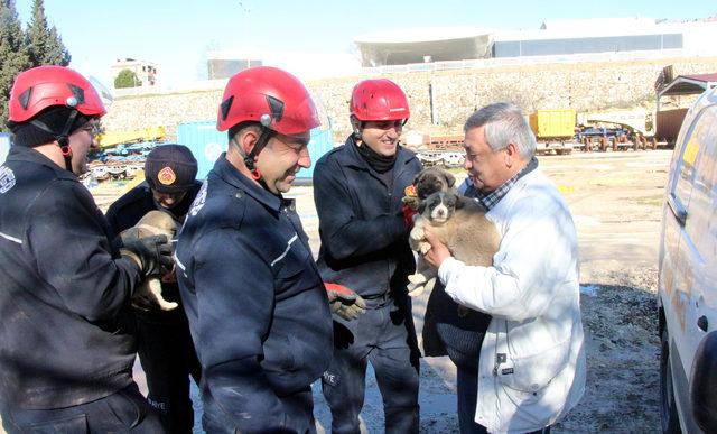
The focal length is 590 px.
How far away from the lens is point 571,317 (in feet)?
8.92

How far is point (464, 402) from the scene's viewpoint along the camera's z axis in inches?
123

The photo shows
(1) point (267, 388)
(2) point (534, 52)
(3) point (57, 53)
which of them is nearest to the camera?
(1) point (267, 388)

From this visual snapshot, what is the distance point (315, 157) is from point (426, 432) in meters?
20.6

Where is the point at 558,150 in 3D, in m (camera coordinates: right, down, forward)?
(11.75, -3.88, 34.69)

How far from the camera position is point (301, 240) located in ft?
7.99

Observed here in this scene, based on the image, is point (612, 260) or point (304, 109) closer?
point (304, 109)

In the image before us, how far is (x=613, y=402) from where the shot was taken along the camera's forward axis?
4.59 meters

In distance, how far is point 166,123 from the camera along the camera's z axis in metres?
56.5

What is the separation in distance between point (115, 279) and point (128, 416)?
0.69 meters

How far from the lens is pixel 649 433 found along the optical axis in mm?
4148

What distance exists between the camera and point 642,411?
4.44 meters

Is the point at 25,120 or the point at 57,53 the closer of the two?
the point at 25,120

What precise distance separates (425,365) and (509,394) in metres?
2.90

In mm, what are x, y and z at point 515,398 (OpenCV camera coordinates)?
(711, 820, 2666)

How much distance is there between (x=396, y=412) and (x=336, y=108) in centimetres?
5283

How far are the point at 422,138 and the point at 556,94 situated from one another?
2819 cm

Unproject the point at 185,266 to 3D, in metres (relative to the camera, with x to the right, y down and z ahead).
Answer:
(-0.64, 0.18, 2.17)

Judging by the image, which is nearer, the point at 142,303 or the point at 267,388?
the point at 267,388

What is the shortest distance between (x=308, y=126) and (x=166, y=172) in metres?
1.77

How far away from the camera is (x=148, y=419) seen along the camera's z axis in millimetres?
2814

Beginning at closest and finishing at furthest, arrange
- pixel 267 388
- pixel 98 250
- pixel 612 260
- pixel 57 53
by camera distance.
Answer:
1. pixel 267 388
2. pixel 98 250
3. pixel 612 260
4. pixel 57 53

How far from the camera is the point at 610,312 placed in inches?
252
